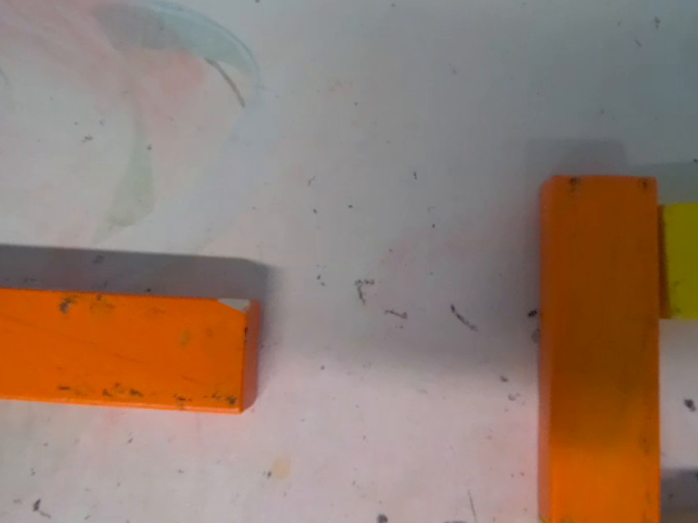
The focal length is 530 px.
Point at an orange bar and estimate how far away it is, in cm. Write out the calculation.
Location: (598, 263)
Endpoints: (539, 357), (657, 356)
Apparent size = sqrt((657 - 539)^2 + (357 - 356)^2) = 118 px
Physical size: about 3.1 cm
Distance = focal length * physical size / apparent size = 530 * 3.1 / 118 = 13.9 cm
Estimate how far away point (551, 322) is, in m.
0.143
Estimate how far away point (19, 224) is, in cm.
16.5
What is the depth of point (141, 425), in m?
0.159
